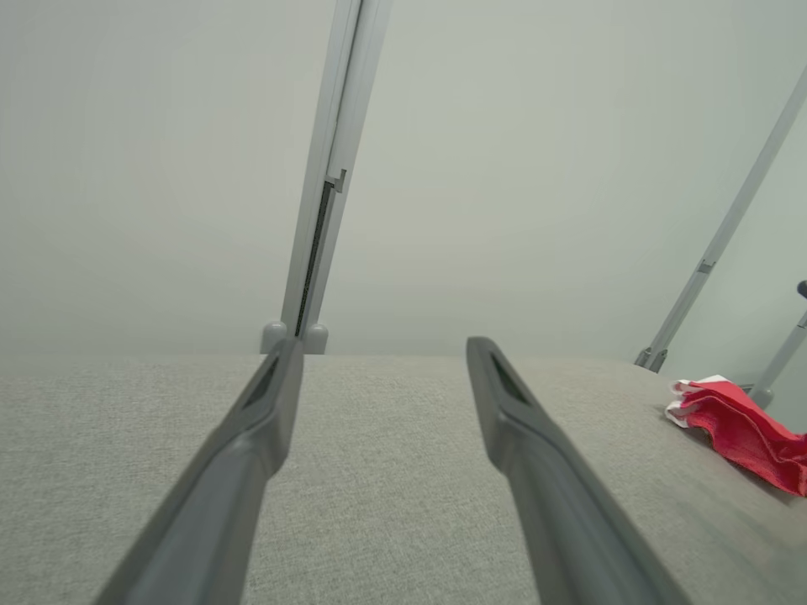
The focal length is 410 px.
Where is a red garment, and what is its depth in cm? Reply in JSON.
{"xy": [806, 469], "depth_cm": 35.3}
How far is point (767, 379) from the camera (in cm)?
108.3
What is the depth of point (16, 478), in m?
0.19
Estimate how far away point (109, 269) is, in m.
0.55
